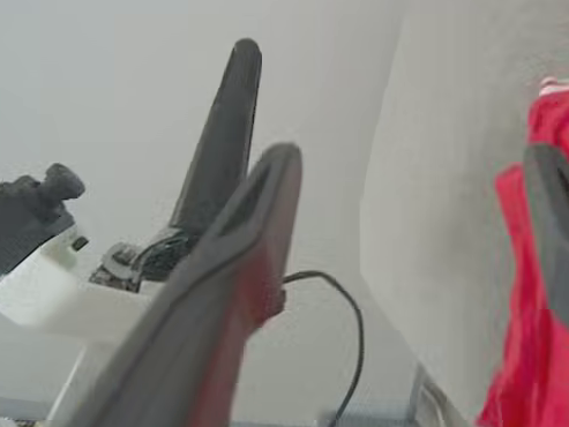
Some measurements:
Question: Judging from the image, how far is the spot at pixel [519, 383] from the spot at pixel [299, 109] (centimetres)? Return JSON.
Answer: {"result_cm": 69.1}

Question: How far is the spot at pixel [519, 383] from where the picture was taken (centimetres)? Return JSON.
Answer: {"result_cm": 21.0}

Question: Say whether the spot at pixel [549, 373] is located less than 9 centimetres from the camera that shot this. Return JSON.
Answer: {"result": false}

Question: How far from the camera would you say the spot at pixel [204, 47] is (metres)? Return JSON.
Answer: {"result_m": 0.820}

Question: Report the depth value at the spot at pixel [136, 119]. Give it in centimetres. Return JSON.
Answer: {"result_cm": 85.7}

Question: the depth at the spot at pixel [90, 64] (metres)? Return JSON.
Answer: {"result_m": 0.835}

